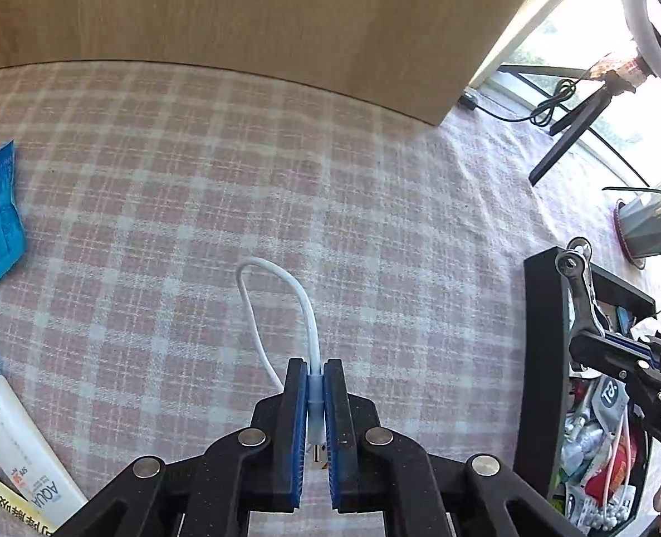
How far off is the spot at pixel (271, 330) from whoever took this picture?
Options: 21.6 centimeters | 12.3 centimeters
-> 21.6 centimeters
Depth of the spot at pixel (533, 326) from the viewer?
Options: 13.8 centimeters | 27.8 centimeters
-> 27.8 centimeters
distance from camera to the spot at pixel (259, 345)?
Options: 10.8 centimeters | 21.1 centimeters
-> 21.1 centimeters
